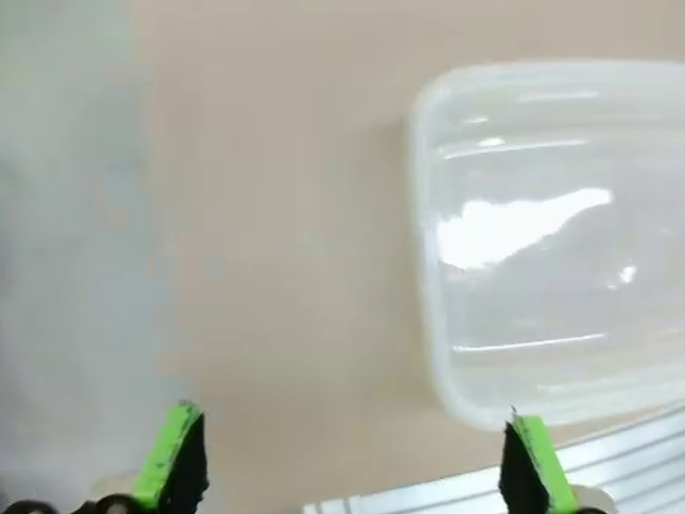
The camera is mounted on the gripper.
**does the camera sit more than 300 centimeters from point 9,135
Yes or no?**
No

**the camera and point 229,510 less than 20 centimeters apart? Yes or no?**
No

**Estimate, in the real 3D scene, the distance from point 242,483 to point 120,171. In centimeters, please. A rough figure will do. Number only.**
105

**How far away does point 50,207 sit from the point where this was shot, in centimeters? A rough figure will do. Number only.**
125

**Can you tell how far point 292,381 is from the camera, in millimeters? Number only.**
395

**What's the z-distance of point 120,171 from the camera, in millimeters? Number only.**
1254

